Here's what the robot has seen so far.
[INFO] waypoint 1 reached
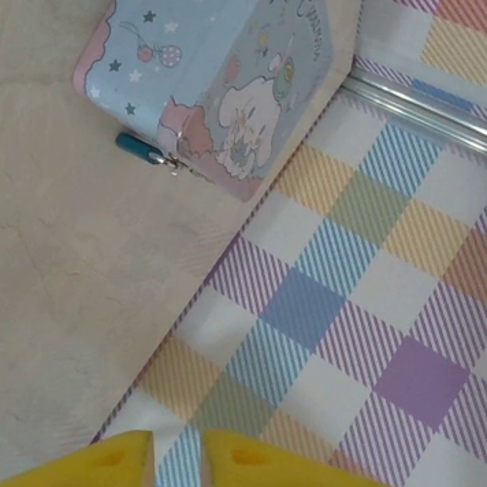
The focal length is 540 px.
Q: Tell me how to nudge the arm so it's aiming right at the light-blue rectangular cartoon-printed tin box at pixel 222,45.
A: 24 millimeters right and 49 millimeters up, roughly.
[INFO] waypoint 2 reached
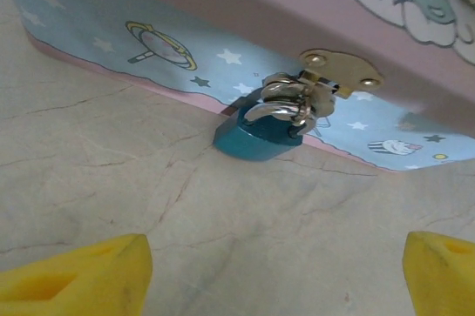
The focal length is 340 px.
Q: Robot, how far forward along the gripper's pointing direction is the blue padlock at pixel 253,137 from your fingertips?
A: The blue padlock at pixel 253,137 is 29 millimeters ahead.
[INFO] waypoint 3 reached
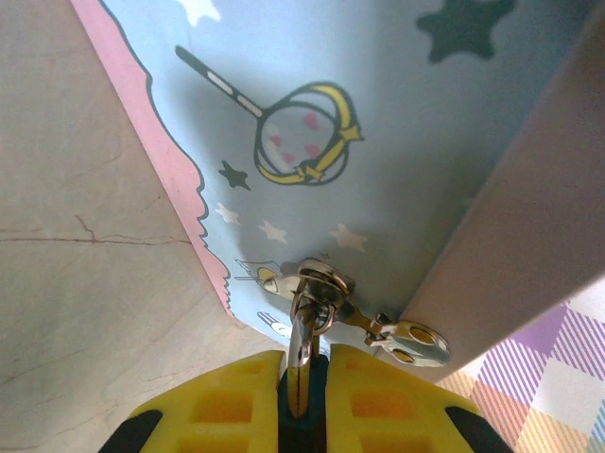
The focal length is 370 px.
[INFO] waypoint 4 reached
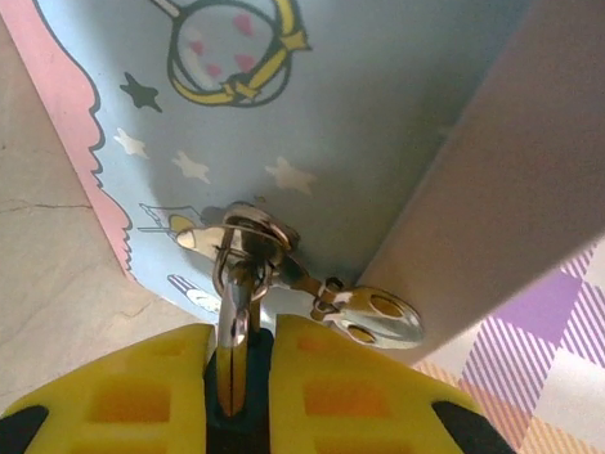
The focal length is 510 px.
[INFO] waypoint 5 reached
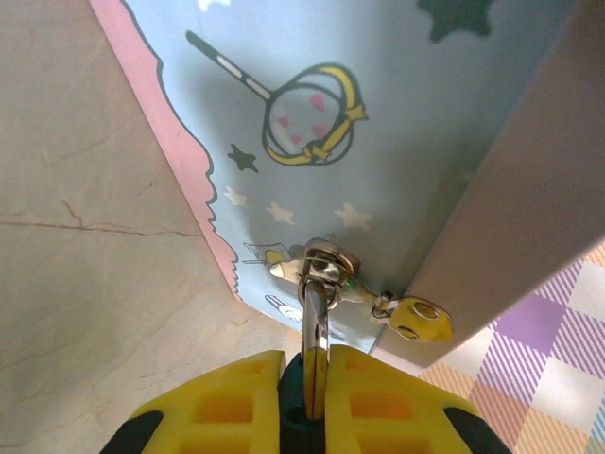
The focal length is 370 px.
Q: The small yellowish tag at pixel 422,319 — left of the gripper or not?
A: No.
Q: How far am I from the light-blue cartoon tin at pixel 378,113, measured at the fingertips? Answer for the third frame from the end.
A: 70 millimeters, roughly.
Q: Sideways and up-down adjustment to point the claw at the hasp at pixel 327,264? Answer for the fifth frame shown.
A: Move 6 millimeters right and 31 millimeters up to align with the hasp at pixel 327,264.
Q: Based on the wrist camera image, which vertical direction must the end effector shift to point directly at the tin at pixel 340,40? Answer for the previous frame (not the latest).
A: It has to go up to point at the tin at pixel 340,40.
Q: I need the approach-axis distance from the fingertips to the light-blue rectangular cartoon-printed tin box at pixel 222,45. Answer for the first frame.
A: Looks like 208 millimeters.
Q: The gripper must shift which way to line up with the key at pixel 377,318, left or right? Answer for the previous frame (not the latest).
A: The key at pixel 377,318? right.
